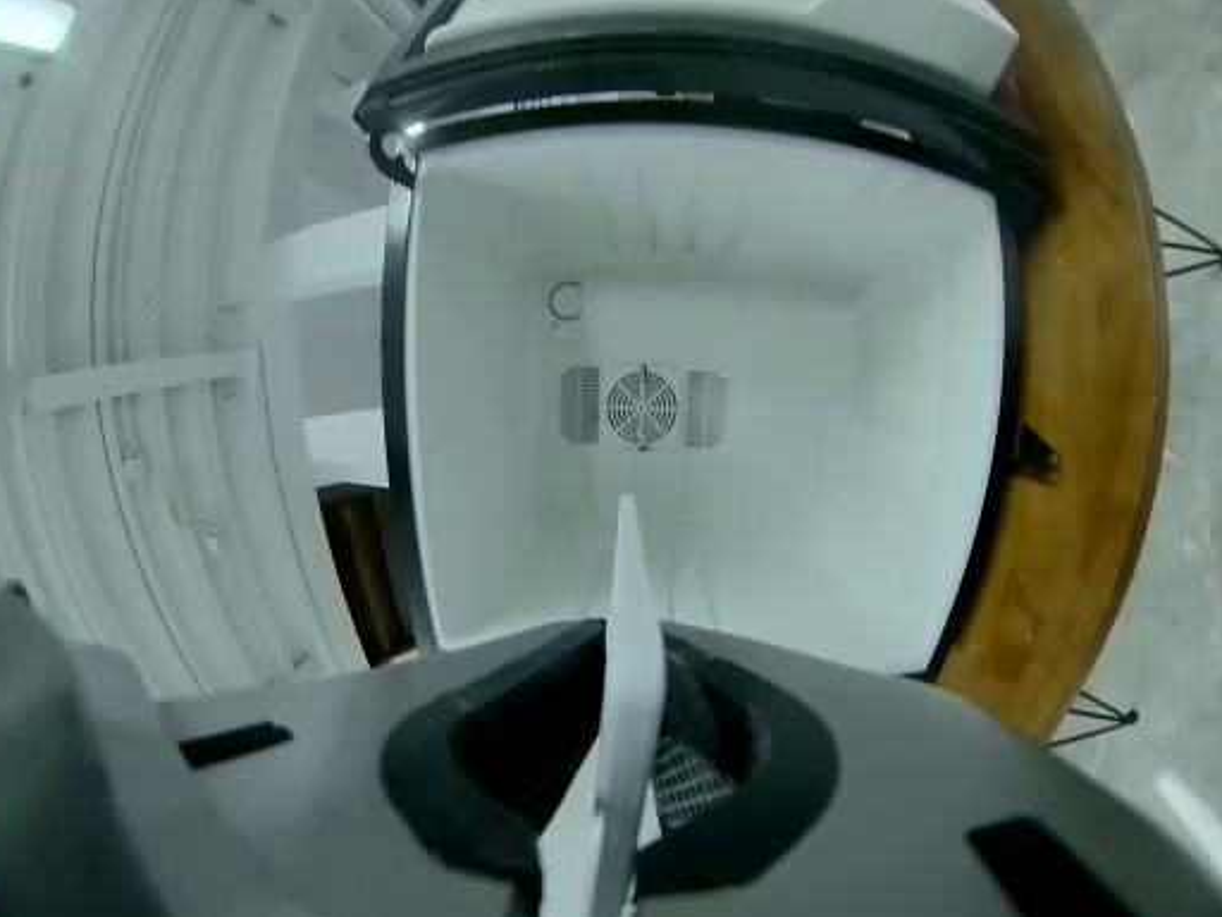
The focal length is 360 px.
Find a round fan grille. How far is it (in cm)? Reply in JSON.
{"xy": [638, 407], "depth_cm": 42.2}
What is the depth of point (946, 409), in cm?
23.8
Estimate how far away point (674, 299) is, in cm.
39.6
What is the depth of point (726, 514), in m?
0.429
